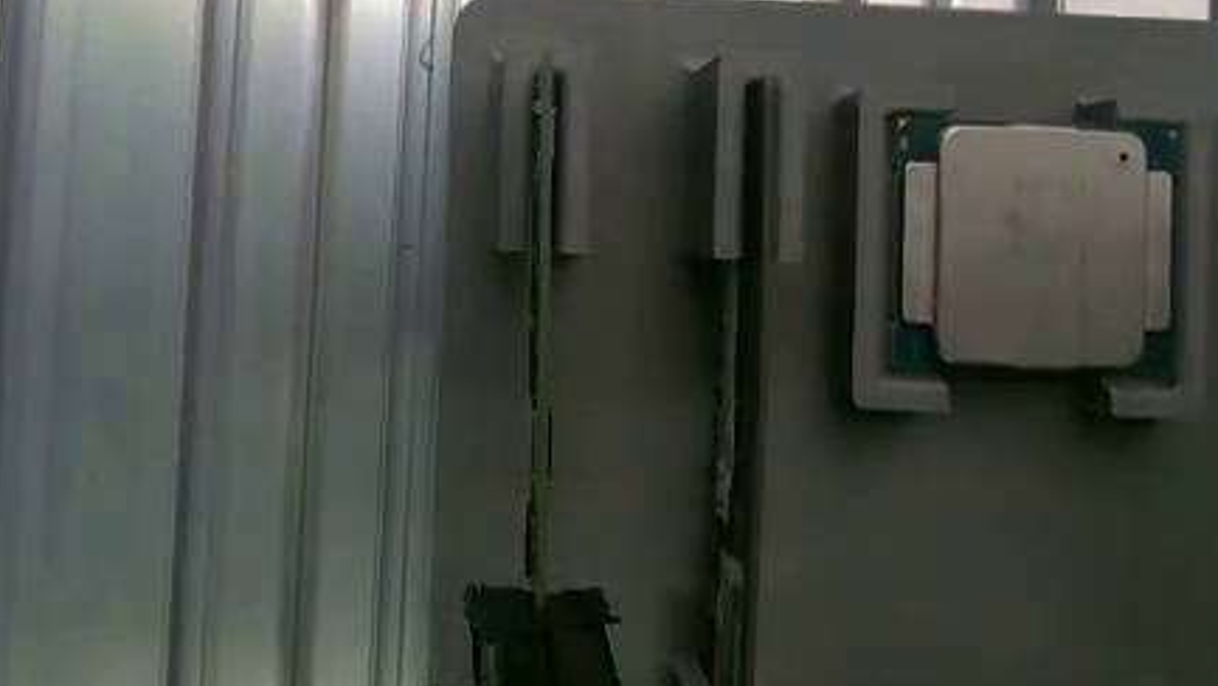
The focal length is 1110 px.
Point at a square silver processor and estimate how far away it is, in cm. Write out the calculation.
Location: (1039, 203)
Opposite edges: (1045, 127), (1045, 369)
Span in the image = 369 − 127 = 242 px
Actual span ≈ 4.3 cm
Depth = focal length × actual span / span in the image = 1110 × 4.3 / 242 = 19.7 cm
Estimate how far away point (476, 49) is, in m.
0.209
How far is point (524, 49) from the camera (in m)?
0.190
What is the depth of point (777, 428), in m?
0.206
